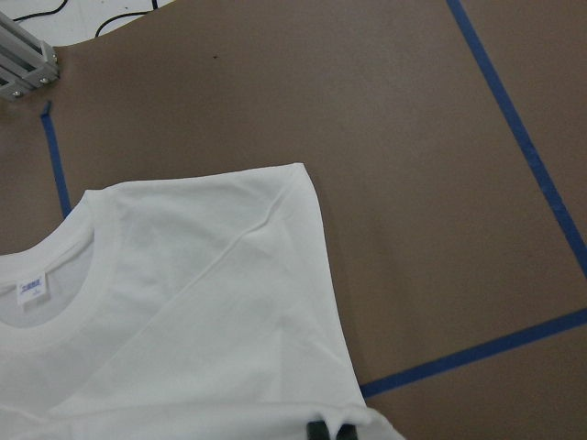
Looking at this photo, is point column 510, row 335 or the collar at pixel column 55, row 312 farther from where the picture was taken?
The collar at pixel column 55, row 312
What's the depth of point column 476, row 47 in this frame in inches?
14.1 in
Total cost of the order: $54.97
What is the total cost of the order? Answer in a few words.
$54.97
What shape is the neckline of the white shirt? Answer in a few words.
Rounded, a crew neck
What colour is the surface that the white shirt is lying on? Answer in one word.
Brown
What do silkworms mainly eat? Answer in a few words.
Mulberry leaves
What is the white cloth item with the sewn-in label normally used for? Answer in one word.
Wearing
